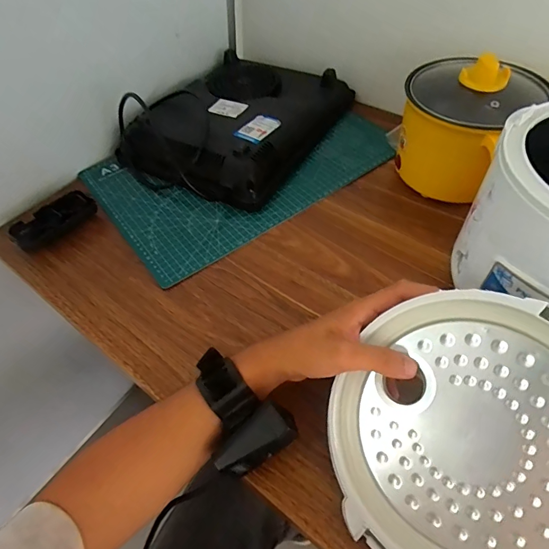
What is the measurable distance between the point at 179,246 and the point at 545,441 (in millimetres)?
419

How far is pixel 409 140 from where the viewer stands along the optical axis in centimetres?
52.7

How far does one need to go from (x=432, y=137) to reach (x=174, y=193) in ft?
1.196

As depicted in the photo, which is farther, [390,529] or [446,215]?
[446,215]

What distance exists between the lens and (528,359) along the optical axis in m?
0.265

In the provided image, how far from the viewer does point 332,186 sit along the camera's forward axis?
0.579 m

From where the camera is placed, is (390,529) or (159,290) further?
(159,290)

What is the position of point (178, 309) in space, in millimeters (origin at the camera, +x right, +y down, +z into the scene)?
(-112, 41, 458)

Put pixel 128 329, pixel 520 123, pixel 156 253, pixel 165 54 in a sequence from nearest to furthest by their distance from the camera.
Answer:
pixel 520 123
pixel 128 329
pixel 156 253
pixel 165 54

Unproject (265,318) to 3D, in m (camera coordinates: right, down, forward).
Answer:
(-0.010, 0.050, 0.444)

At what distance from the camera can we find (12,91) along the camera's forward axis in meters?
0.407

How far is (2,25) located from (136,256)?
26.5 centimetres

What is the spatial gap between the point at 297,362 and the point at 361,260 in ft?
0.678

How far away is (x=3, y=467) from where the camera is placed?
0.814 metres

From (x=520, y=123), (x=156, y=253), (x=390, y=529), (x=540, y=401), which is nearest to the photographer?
(x=540, y=401)

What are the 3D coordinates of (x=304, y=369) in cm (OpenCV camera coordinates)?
(2.5, 7.7, 32.0)

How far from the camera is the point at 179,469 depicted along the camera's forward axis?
12.79 inches

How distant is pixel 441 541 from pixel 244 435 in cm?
15.8

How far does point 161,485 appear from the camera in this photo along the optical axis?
1.048 ft

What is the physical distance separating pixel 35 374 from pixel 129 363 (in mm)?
519

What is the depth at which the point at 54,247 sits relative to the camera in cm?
52.6

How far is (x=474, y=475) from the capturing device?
0.273 meters

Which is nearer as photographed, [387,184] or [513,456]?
[513,456]
